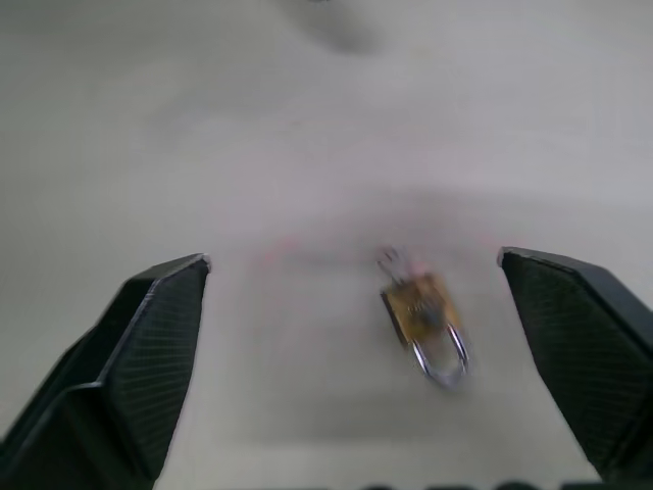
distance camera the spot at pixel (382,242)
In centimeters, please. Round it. 15 cm.
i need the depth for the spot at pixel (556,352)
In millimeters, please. 79 mm or so.
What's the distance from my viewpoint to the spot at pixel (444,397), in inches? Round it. Somewhere near 5 in.
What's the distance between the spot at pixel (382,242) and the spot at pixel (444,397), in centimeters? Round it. Around 6 cm, point to point.
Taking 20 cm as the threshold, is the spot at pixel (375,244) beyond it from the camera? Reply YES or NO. NO
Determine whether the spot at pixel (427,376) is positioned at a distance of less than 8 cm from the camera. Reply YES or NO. NO
